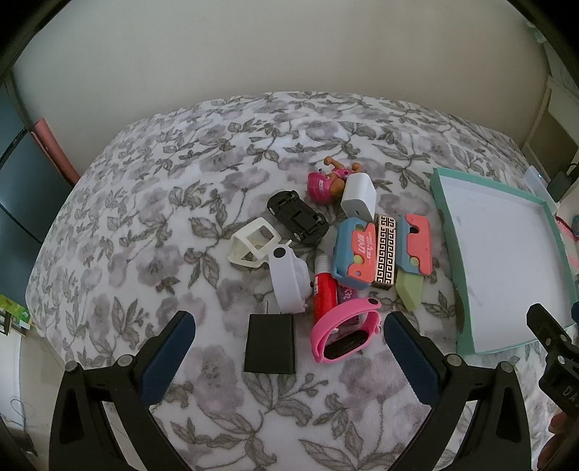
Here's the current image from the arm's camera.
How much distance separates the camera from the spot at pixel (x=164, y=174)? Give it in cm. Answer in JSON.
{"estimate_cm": 33.1}
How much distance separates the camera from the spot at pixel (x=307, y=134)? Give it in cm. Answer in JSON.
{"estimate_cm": 31.4}
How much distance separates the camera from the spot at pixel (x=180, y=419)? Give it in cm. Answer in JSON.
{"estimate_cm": 15.1}
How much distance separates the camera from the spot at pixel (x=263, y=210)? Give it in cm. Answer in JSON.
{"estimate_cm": 25.9}
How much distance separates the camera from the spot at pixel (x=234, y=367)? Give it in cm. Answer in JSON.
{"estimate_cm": 17.8}
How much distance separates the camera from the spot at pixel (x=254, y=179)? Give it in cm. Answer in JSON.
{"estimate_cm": 28.7}
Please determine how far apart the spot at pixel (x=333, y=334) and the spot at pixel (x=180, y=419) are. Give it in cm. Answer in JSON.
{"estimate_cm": 17.6}
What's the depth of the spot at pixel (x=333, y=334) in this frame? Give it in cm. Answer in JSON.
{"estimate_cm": 18.4}
